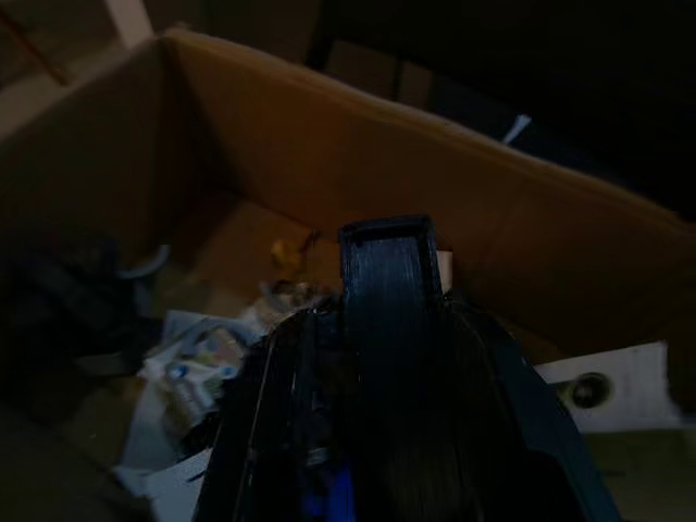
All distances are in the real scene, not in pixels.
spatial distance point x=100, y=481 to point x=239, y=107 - 297 mm
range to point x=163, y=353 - 360 mm
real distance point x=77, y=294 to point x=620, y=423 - 345 mm
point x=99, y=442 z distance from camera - 343 mm
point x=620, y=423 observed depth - 236 mm
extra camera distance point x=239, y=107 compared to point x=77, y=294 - 51 mm
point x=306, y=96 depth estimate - 322 mm
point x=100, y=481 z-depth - 318 mm
